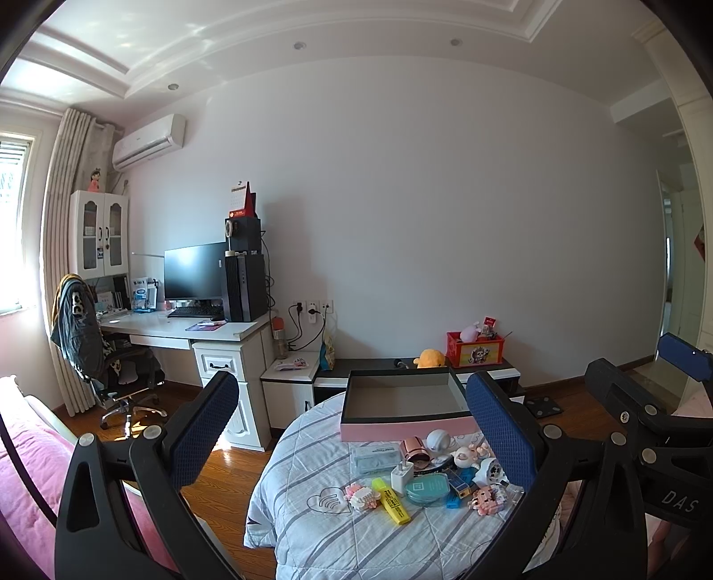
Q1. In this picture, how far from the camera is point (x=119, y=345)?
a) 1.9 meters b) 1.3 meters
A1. b

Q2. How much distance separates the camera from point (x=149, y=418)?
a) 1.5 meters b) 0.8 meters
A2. a

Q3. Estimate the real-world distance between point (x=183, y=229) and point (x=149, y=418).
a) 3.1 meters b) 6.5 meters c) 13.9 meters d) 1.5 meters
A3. d

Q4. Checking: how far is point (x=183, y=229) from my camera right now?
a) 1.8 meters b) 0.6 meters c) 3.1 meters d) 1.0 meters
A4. a

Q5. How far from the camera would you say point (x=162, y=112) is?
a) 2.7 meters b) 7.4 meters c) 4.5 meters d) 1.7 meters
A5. d

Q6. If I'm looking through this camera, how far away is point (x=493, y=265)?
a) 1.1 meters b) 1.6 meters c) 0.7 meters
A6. b

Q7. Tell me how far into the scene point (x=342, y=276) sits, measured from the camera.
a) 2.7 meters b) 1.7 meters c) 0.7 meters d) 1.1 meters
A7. b

